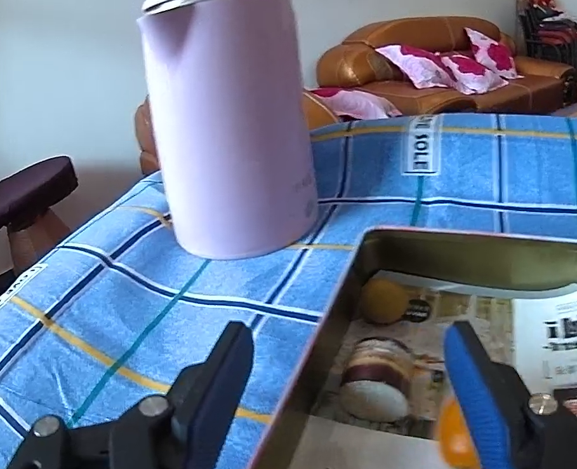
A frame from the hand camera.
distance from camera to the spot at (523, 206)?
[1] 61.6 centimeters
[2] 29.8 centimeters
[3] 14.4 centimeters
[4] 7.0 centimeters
[2]
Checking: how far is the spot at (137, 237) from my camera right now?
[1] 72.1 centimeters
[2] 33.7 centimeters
[2]
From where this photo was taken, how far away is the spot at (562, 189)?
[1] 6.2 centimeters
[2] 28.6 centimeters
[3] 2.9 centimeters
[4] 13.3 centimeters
[2]
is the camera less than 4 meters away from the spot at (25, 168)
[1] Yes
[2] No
[1]
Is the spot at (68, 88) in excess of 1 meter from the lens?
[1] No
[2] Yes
[2]
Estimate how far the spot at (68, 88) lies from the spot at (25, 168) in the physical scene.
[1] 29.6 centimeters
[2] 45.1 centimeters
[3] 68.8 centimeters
[2]
